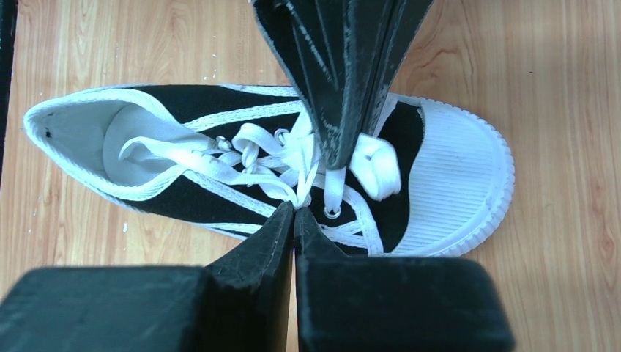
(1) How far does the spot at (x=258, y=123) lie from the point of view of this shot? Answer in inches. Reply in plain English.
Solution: 6.1in.
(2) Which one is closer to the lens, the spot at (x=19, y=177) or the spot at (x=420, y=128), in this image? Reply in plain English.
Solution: The closer one is the spot at (x=420, y=128).
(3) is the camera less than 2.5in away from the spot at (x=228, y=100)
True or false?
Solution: false
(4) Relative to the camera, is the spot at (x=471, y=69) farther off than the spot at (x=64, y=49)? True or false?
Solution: false
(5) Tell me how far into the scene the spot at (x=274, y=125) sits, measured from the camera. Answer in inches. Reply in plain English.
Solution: It's 6.1in away.
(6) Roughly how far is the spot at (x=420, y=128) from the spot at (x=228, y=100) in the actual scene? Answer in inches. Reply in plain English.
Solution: 3.8in or so.
